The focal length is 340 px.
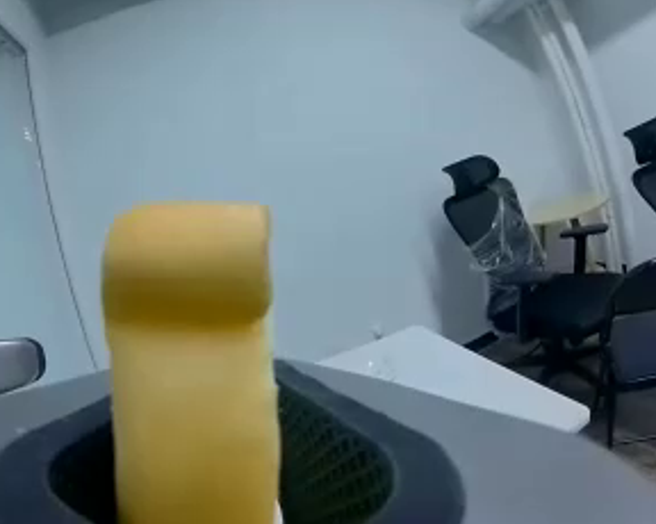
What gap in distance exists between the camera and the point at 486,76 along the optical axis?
2.19 m

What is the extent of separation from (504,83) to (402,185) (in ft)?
3.87

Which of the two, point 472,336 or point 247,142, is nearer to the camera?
point 247,142

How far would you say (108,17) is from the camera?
1463mm

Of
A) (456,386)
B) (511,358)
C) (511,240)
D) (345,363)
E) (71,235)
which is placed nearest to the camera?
(456,386)

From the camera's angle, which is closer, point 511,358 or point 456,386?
point 456,386

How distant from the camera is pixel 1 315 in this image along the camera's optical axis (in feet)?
2.67

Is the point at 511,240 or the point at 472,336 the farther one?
the point at 472,336

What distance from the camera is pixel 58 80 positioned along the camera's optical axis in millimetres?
1402

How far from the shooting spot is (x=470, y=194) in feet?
5.76

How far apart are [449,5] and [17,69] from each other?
9.268 feet

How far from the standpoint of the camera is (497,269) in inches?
64.62

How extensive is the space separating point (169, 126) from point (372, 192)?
1197mm

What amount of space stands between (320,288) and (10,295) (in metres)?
1.45

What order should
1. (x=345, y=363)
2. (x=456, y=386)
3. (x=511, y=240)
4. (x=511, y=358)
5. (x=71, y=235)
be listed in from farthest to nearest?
(x=511, y=358) → (x=511, y=240) → (x=71, y=235) → (x=345, y=363) → (x=456, y=386)

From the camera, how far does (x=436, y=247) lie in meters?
2.08

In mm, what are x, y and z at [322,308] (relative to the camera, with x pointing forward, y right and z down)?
(1901, -27, 251)

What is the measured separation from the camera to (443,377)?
32.22 inches

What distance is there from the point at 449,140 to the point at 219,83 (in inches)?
56.85

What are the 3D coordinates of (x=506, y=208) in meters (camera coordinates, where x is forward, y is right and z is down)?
(1.783, 0.936, -0.248)

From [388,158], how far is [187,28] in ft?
4.70

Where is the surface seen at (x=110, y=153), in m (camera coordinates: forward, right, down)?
(1.533, -1.156, -0.567)

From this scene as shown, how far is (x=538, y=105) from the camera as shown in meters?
2.33
